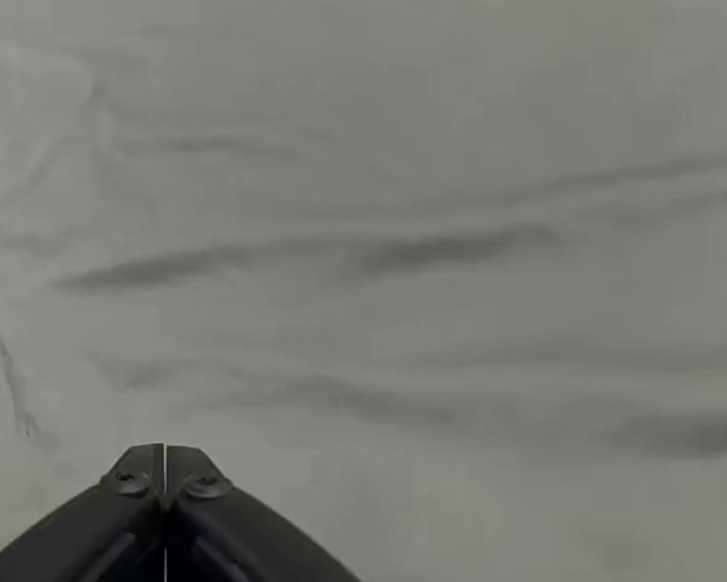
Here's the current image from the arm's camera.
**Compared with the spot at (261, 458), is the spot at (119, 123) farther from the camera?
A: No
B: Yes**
B

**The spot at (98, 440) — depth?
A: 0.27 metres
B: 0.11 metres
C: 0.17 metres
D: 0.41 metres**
C

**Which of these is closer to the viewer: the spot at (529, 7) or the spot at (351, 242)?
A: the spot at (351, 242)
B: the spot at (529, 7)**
A

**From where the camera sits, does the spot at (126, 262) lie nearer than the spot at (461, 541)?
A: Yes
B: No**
B

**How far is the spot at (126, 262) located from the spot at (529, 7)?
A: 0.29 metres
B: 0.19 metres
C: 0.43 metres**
A

